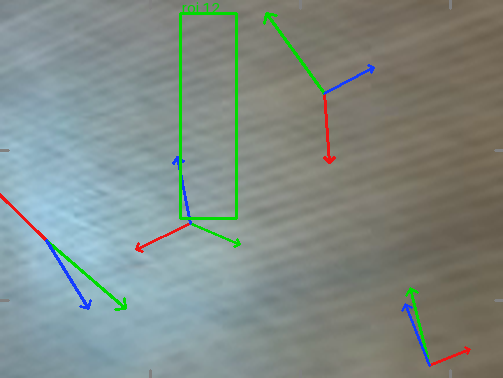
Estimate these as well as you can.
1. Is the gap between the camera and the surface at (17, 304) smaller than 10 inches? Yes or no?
yes
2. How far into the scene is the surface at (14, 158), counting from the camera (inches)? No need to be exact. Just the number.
5
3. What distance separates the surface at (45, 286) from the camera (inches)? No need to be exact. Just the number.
5
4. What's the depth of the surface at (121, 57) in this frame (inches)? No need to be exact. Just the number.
5
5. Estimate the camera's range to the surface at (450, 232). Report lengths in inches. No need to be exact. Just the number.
4
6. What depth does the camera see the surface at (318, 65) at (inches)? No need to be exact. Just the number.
5
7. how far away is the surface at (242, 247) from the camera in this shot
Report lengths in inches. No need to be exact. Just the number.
5
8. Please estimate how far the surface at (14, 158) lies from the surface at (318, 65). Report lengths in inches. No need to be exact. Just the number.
2
